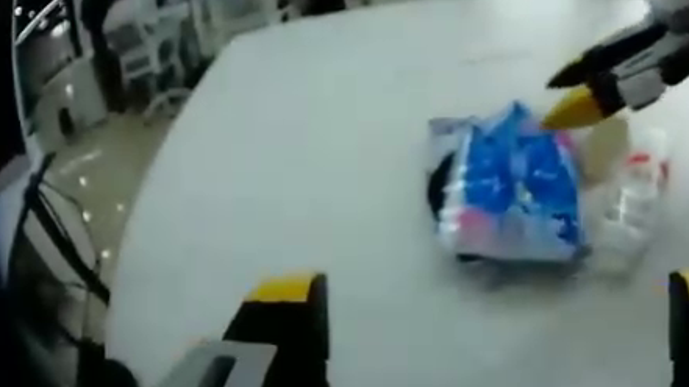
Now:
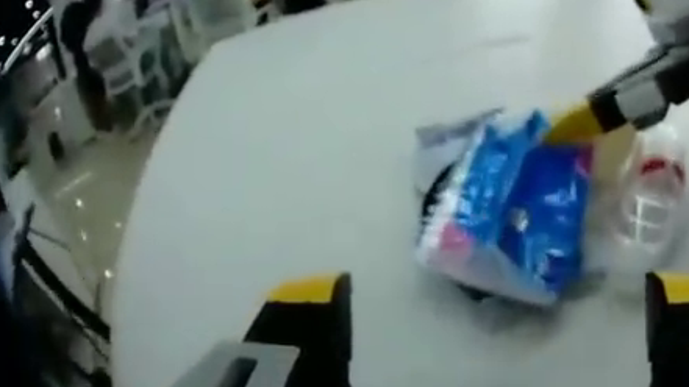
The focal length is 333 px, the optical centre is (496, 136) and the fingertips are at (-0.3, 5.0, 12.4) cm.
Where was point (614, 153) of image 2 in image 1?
[605, 148]
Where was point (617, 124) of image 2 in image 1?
[617, 108]
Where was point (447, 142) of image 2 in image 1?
[454, 132]
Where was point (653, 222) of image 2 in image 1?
[638, 211]
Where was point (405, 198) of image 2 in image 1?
[414, 181]
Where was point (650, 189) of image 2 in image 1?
[636, 182]
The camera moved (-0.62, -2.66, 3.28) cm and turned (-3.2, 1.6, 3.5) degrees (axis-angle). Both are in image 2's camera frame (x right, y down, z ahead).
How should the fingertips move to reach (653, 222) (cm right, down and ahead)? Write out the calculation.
Same point in image 1: (638, 211)
Lens distortion: too large to triangulate
Estimated depth ≈ 22.8 cm
Right of the camera ≈ 12.1 cm
Down from the camera ≈ 6.5 cm
Offset = (right, down, depth) - fingertips = (12.1, 6.5, 22.8) - (-0.3, 5.0, 12.4) = (12.4, 1.5, 10.4) cm
Between the fingers? no
